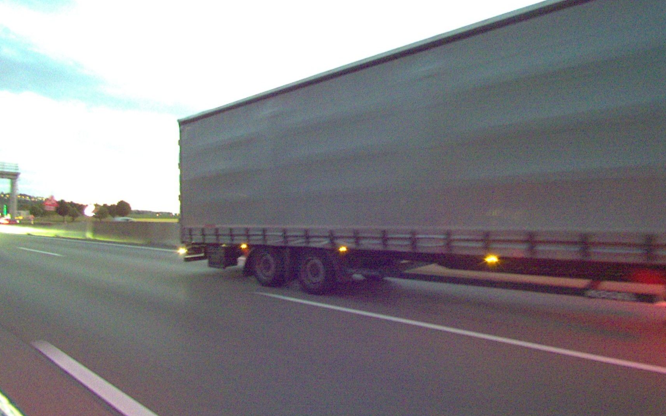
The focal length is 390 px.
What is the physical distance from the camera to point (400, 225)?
6.04 m

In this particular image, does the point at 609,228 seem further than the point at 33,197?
No

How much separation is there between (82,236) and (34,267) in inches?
628

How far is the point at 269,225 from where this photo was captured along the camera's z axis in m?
7.78

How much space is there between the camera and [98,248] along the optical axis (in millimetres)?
18533

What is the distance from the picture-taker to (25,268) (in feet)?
35.8

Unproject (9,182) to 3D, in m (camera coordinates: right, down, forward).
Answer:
(-36.35, -2.81, 41.84)

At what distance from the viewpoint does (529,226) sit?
16.3 feet

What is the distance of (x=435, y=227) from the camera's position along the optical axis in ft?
18.6

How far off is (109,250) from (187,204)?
33.8 feet

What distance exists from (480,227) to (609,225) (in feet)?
4.44

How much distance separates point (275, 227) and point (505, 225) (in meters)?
4.22

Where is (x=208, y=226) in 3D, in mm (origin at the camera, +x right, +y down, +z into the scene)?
(-2949, 430, 9052)

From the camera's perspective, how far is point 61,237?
88.5ft

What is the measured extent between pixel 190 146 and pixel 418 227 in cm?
634

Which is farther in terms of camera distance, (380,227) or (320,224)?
(320,224)

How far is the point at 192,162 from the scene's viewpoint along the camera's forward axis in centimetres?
952

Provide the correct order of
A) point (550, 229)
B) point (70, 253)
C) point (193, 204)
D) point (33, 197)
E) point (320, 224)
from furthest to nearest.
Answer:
1. point (33, 197)
2. point (70, 253)
3. point (193, 204)
4. point (320, 224)
5. point (550, 229)

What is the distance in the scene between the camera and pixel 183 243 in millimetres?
10735

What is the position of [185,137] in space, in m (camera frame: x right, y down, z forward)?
(-3.76, -1.74, 9.70)

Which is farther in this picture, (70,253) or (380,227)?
(70,253)

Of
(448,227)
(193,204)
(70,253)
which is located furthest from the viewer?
(70,253)

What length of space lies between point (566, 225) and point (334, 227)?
134 inches
